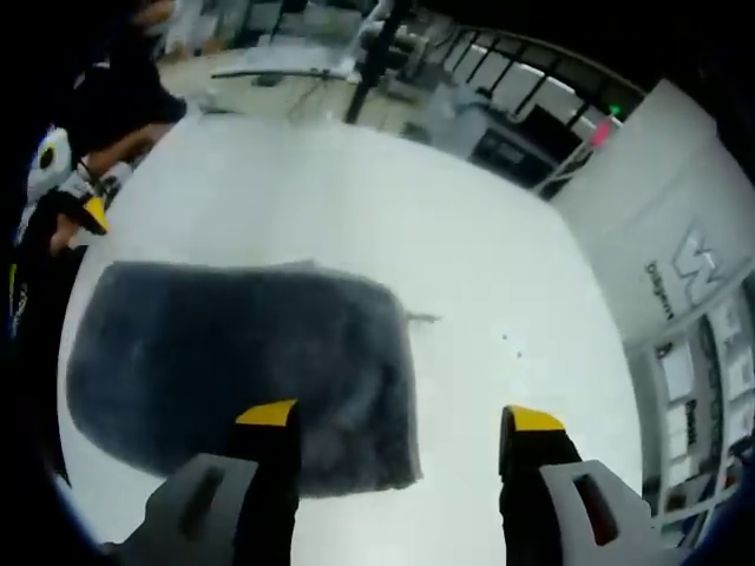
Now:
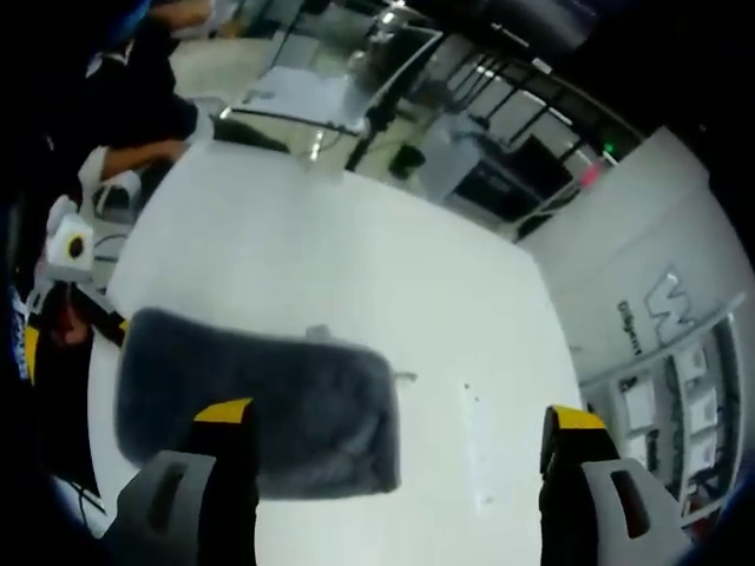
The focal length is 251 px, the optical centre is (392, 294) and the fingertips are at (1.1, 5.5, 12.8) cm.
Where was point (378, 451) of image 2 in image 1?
[383, 424]
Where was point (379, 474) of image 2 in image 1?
[387, 461]
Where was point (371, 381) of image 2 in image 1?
[367, 317]
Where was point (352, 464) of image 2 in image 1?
[345, 444]
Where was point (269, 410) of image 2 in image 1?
[242, 363]
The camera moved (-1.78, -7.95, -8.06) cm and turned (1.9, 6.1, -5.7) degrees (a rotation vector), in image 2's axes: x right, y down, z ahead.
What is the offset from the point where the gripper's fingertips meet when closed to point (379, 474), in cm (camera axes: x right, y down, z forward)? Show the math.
Same point in image 1: (387, 461)
Lens distortion: large, but it has little effect on this depth
Corrected for the turn = (387, 461) rotated by (-1.9, -6.1, 5.7) degrees = (342, 473)
Parallax in x = 342 - 379 = -37 px
Pixels from centre = 342 - 392 = -50 px
Depth = (focal length · move right - pixels from centre · move ahead) / parallax = (251 · (-1.78) - (-50) · (-8.06)) / (-37) = (-446.78 - 403) / (-37) = -849.78 / (-37) = 23.0 cm
Right of the camera ≈ -1.5 cm
Down from the camera ≈ 20.4 cm
From the fingertips = (right, down, depth) - fingertips = (-1.5, 20.4, 23.0) - (1.1, 5.5, 12.8) = (-2.6, 14.9, 10.2) cm
Between the fingers? no
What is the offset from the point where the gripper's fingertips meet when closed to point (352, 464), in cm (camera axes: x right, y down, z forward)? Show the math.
Same point in image 1: (345, 444)
Lens distortion: large, but it has little effect on this depth
Corrected for the turn = (345, 444) rotated by (-1.9, -6.1, 5.7) degrees = (299, 453)
Parallax in x = 299 - 352 = -53 px
Pixels from centre = 299 - 392 = -93 px
Depth = (focal length · move right - pixels from centre · move ahead) / parallax = (251 · (-1.78) - (-93) · (-8.06)) / (-53) = (-446.78 - 749.58) / (-53) = -1196.36 / (-53) = 22.6 cm
Right of the camera ≈ -4.4 cm
Down from the camera ≈ 18.6 cm
From the fingertips = (right, down, depth) - fingertips = (-4.4, 18.6, 22.6) - (1.1, 5.5, 12.8) = (-5.5, 13.1, 9.8) cm
Between the fingers? no
